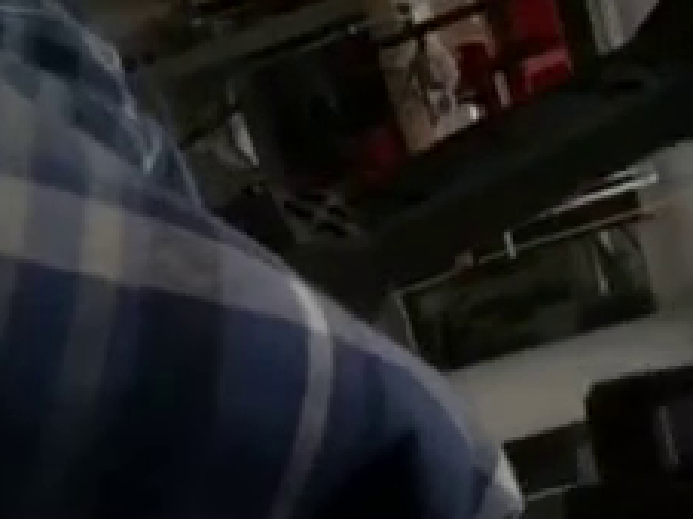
the spot at (618, 145) or the spot at (645, 468) nearer camera = the spot at (645, 468)
the spot at (477, 248) depth (from camera) = 44.0 cm
the spot at (422, 44) z distance from camera = 260.2 cm
distance camera to the spot at (551, 56) = 438.5 cm
est. distance the spot at (413, 236) to the spot at (422, 44) = 224.8 cm
deeper of the spot at (254, 126) and the spot at (413, 236) = the spot at (254, 126)
